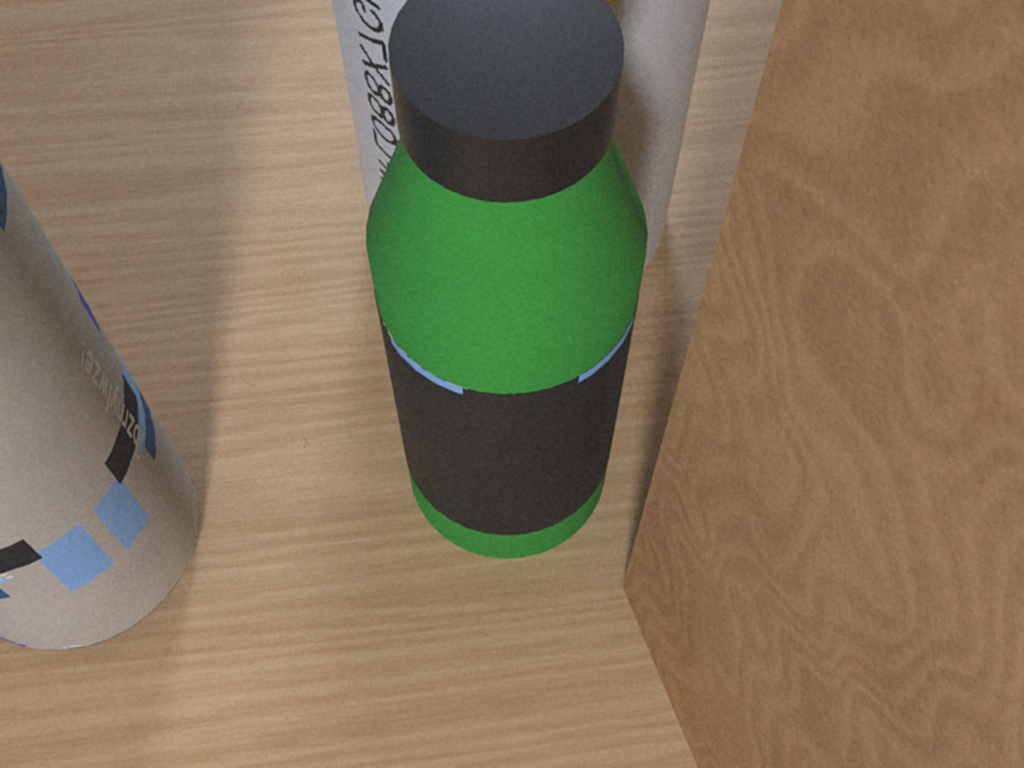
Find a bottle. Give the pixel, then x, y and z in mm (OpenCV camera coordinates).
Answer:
(506, 264), at (-1, -17, 168)

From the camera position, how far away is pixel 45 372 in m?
0.179

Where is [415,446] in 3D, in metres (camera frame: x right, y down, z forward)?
(-0.018, 0.012, 0.231)

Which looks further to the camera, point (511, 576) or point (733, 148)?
point (733, 148)

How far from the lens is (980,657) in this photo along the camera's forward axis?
0.362 feet

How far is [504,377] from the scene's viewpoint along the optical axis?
18.7 centimetres

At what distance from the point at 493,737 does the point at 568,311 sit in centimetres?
10.8

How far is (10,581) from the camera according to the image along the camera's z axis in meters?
0.211

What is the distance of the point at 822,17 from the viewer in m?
0.102

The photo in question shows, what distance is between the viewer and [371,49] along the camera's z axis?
219 millimetres

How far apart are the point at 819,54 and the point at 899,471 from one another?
39mm

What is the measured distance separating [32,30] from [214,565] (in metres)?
0.167

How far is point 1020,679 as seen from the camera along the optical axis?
0.104 m

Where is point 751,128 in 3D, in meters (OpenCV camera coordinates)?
(0.024, -0.026, 0.123)

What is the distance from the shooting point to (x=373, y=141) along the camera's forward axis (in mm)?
248

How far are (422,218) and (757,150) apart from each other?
0.194 ft

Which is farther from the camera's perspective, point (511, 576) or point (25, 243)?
point (511, 576)

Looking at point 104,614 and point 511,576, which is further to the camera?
point 511,576
